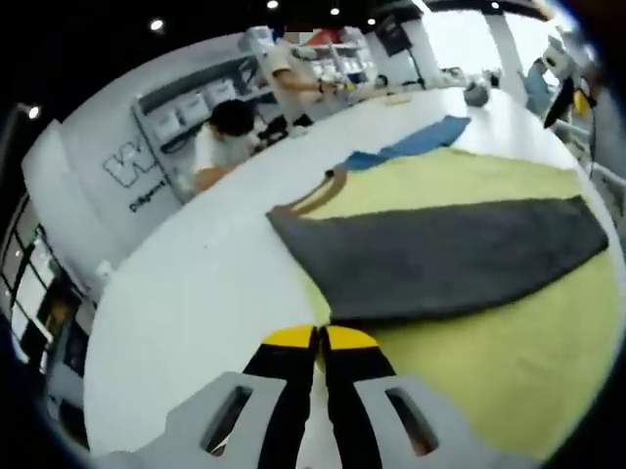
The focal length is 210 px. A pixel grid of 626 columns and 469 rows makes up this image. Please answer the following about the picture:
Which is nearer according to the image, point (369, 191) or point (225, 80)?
point (369, 191)

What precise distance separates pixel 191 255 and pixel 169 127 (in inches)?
74.86

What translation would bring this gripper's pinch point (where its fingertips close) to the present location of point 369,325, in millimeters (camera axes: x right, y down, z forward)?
(37, 11, 5)

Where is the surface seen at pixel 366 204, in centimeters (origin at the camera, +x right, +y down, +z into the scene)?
(5.8, -3.7, 24.6)

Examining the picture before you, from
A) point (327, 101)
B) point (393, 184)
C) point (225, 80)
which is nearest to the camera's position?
point (393, 184)

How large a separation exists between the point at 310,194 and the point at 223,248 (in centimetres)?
15.9

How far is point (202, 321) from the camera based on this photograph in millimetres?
188

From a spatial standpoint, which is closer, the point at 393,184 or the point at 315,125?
the point at 393,184

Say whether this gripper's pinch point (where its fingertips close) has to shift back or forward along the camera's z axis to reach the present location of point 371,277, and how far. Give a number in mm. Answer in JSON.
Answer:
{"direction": "forward", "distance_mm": 30}

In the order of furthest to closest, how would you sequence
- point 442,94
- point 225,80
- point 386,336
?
point 225,80
point 442,94
point 386,336

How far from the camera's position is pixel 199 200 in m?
0.695

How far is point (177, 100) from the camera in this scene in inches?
66.50

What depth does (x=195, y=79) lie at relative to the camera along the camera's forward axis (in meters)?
1.493

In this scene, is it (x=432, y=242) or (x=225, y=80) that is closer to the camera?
(x=432, y=242)

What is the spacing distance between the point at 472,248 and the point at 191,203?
0.888 metres

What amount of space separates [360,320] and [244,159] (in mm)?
1207

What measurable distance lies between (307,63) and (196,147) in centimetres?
97.7

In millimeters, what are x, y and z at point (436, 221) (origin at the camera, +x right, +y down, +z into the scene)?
(112, -13, 174)

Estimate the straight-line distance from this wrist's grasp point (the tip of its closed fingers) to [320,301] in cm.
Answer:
3.7

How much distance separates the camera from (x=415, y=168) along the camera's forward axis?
0.272 meters

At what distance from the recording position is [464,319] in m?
0.104

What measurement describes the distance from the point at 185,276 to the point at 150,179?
7.733 feet

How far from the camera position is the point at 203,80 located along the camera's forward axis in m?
1.673

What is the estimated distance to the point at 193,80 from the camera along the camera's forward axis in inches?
58.46

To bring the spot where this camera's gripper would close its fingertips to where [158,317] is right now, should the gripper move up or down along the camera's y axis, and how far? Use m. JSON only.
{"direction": "down", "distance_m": 0.069}

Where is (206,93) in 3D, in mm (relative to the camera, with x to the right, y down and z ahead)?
(-1143, -1460, 1542)

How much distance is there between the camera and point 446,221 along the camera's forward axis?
16.9cm
